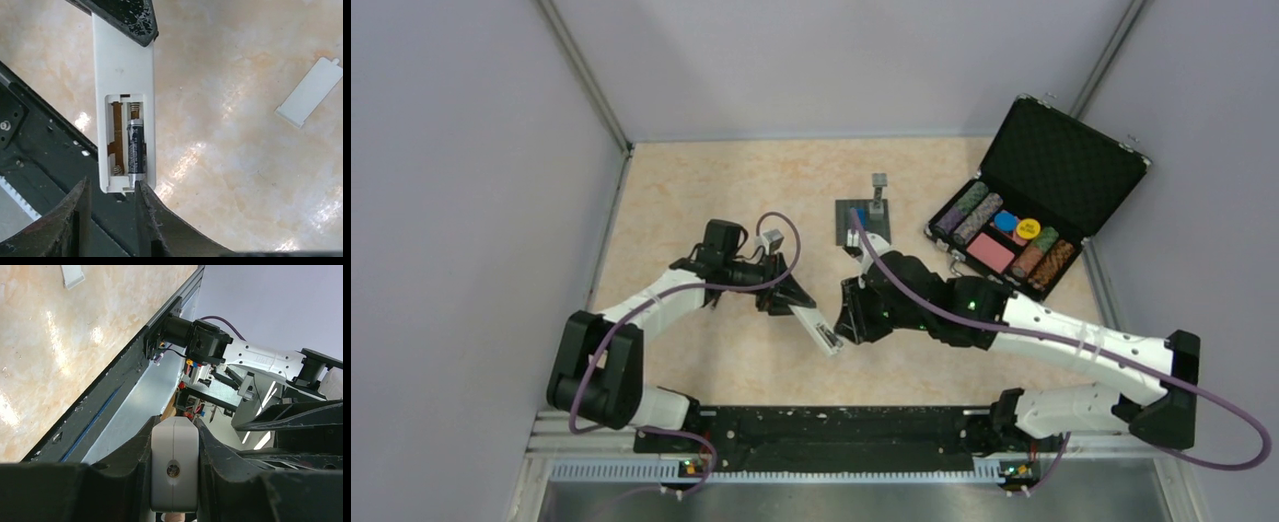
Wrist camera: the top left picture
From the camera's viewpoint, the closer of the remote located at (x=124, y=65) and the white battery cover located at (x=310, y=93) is the remote.
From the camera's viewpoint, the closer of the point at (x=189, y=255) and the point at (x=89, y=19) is the point at (x=189, y=255).
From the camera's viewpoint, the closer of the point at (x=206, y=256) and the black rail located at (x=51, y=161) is the point at (x=206, y=256).
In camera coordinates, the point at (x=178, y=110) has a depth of 346 millimeters.
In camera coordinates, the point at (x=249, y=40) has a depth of 324 millimeters.
